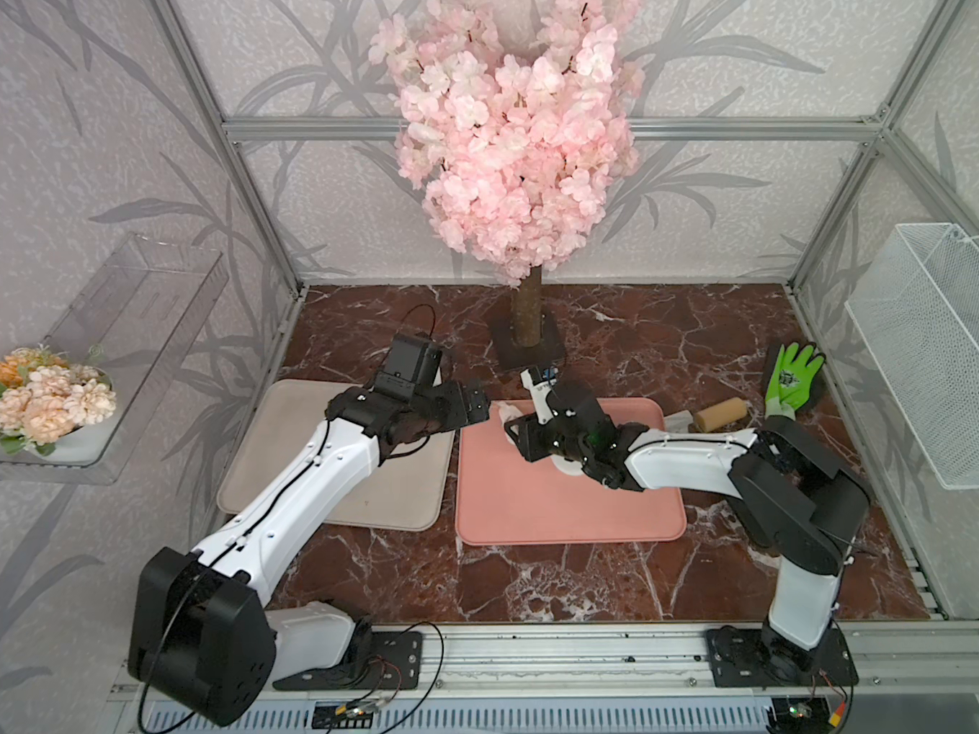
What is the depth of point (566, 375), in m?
1.074
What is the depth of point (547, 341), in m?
1.124
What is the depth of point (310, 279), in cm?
126.1
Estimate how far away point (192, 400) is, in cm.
91.6
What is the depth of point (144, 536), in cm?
80.0
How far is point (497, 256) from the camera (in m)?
0.777
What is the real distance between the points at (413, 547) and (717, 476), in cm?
52.5
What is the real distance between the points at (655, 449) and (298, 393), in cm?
72.3
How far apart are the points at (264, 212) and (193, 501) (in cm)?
56.5
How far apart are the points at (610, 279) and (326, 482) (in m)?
0.901
